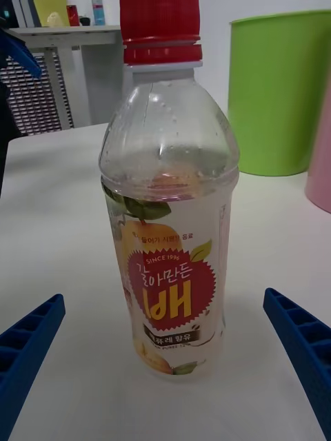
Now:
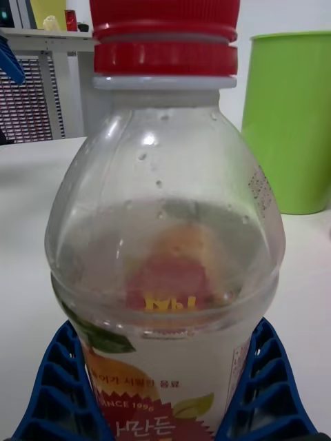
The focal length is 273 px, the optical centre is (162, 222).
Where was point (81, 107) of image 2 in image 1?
[88, 100]
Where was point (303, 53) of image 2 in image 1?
[268, 33]
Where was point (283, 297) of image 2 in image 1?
[254, 232]
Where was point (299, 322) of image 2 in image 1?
[263, 247]
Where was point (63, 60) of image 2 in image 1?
[67, 54]
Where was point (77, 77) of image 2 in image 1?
[82, 71]
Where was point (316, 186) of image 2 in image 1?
[291, 149]
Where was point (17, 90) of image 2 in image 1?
[26, 88]
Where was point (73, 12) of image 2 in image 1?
[74, 6]
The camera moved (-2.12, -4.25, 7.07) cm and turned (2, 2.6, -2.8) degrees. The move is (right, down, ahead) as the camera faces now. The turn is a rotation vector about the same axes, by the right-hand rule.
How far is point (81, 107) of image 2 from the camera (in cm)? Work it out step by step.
Match in image 1: (88, 100)
Lens distortion: small
Corrected for the turn = (88, 100) rotated by (-2, -2.6, 2.8) degrees = (82, 106)
Disparity in x = 82 - 81 = 1 px, too small to triangulate
Estimated depth ~ 225.9 cm
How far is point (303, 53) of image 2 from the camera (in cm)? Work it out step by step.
Match in image 1: (268, 33)
Lens distortion: too large to triangulate
Estimated depth ~ 30.1 cm
